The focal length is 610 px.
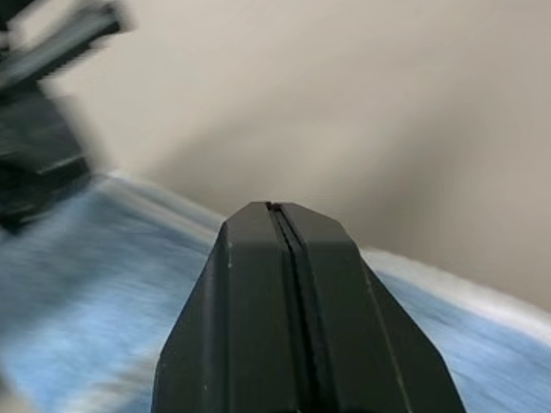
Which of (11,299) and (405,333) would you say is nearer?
(405,333)

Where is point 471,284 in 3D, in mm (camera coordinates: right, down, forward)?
(61, 24, 201)

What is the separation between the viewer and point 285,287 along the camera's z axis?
0.07 meters

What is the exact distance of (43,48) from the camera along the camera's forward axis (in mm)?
205

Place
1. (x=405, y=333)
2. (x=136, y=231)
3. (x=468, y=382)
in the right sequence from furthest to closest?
(x=136, y=231)
(x=468, y=382)
(x=405, y=333)

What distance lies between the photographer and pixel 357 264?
0.08m

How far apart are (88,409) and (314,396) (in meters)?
0.18

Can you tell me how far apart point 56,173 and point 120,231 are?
8.6 cm

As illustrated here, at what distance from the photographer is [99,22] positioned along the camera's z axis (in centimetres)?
21.0

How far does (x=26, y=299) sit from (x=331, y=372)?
0.798 feet

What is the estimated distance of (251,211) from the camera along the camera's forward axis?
0.09 metres

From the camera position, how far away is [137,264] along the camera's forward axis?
26.2cm

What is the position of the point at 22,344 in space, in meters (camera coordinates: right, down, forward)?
(-0.110, 0.060, 0.258)

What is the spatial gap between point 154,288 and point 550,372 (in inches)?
5.67

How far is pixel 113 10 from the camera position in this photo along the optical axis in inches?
8.34

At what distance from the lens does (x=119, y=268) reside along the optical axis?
0.27m

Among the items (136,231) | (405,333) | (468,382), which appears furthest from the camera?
(136,231)

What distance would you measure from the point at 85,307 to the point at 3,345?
4.4 cm

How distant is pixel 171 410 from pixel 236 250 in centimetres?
2.1

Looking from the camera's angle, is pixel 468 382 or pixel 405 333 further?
pixel 468 382

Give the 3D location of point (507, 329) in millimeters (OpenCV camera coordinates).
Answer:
(64, 34, 181)

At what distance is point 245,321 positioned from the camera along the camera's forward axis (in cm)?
6.6
